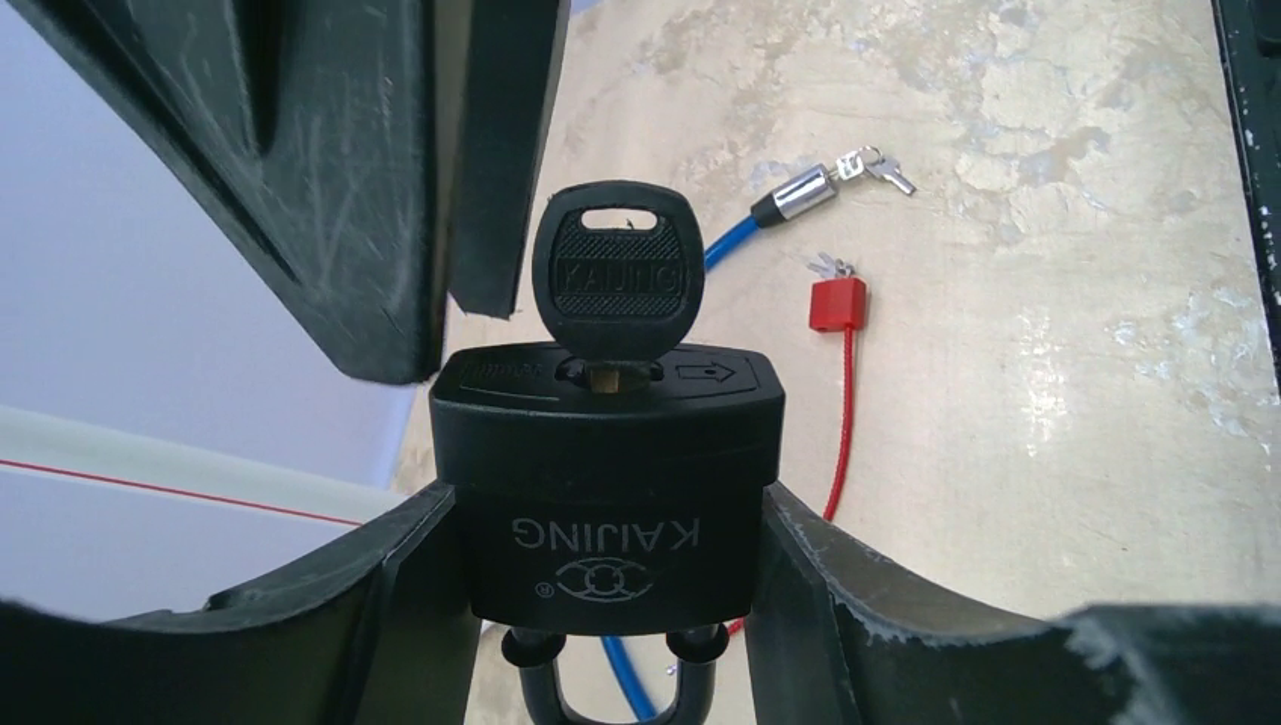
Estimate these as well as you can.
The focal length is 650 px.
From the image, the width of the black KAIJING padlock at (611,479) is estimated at 55 mm.
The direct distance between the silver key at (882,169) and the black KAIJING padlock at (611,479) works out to 416 mm.
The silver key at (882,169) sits 448 mm from the camera.
